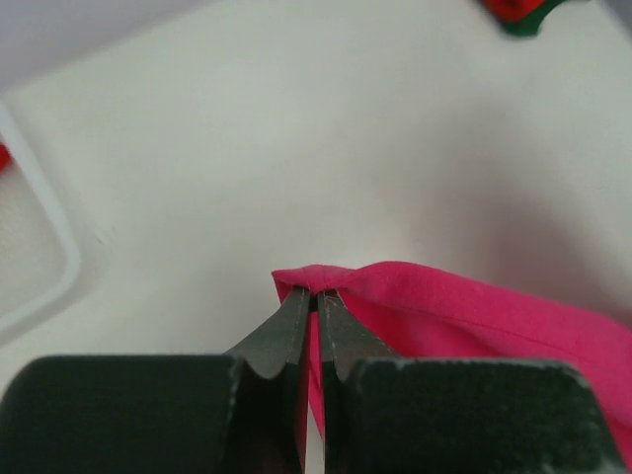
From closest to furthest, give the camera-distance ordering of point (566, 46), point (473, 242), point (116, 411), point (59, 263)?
point (116, 411) < point (59, 263) < point (473, 242) < point (566, 46)

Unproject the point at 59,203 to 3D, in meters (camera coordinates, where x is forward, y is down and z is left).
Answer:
(0.472, -0.048, 0.318)

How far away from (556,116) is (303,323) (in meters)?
0.66

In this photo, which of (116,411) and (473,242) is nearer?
(116,411)

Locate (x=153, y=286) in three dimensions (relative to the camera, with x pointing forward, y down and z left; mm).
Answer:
(470, 53, 201)

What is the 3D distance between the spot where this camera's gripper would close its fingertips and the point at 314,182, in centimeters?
38.9

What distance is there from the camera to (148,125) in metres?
0.52

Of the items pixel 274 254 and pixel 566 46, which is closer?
pixel 274 254

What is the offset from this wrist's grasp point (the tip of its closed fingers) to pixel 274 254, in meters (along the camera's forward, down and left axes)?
(0.347, -0.003, 0.055)

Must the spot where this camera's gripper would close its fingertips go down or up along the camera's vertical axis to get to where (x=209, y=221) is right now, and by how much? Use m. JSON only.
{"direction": "up", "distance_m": 0.045}

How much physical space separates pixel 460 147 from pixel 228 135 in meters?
0.33

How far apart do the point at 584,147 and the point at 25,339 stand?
2.635ft

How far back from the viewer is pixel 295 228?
0.51 metres

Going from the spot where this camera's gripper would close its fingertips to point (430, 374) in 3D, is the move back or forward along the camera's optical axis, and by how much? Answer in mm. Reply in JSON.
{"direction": "back", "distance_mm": 117}

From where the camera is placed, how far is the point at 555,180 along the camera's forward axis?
1.870ft

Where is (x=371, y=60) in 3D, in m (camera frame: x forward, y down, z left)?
(0.579, -0.274, -0.080)

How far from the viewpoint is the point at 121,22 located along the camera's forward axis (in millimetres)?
494

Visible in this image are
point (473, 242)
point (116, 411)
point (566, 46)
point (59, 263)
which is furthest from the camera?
point (566, 46)

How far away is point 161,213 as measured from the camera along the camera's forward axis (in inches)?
19.33

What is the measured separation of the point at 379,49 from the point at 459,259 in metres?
0.34

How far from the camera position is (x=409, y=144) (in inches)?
21.84

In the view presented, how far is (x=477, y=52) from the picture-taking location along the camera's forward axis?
0.61 meters

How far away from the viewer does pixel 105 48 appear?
512 millimetres

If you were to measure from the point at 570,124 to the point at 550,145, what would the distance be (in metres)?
0.06

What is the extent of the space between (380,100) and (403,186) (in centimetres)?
13.5

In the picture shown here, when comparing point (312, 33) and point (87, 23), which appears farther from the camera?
point (312, 33)

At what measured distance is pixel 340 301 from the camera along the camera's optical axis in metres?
0.12
